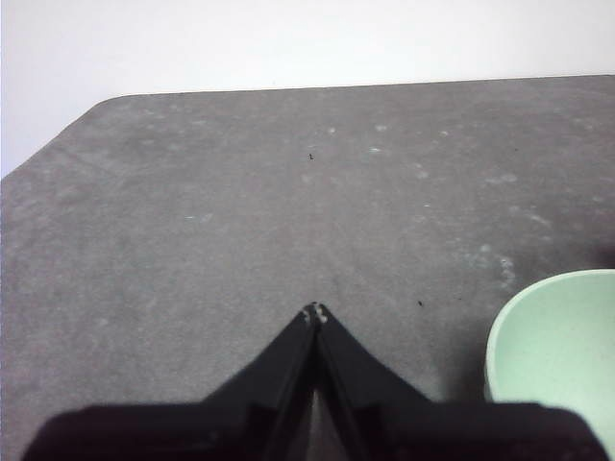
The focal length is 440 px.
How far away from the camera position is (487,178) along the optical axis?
45.9 cm

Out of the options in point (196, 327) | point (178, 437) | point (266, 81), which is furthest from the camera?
point (266, 81)

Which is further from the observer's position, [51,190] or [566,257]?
[51,190]

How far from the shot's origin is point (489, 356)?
0.175 meters

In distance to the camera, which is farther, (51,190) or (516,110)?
(516,110)

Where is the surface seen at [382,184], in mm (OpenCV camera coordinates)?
(71, -49, 456)

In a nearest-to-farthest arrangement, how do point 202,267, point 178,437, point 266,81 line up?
point 178,437 → point 202,267 → point 266,81

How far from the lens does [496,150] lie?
0.516 m

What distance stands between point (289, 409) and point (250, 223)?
0.327 m

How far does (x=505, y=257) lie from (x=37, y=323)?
1.149 feet

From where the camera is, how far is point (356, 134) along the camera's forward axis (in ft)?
1.889

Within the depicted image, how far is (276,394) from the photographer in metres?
0.081

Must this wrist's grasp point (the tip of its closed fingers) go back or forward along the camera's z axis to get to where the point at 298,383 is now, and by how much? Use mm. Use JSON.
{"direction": "back", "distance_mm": 38}

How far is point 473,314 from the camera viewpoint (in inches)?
11.67

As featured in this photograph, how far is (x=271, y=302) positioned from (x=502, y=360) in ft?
0.556

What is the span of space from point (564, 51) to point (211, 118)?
0.596 metres

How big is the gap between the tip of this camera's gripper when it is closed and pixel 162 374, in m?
0.174

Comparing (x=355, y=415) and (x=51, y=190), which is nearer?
(x=355, y=415)

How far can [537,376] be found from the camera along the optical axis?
218 mm

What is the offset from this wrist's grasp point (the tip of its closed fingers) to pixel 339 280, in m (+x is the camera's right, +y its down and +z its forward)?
(0.019, 0.011, 0.199)

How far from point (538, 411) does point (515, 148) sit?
20.42 inches

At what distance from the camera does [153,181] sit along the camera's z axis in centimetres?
48.6

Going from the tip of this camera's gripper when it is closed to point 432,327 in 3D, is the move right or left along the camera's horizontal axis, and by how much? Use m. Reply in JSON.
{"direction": "right", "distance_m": 0.078}

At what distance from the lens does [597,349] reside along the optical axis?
0.221 metres

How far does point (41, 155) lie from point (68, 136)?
0.066 meters

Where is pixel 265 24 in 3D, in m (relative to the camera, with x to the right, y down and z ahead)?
(-0.079, -0.332, 0.703)

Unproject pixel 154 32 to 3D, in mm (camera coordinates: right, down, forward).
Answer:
(-257, -320, 703)
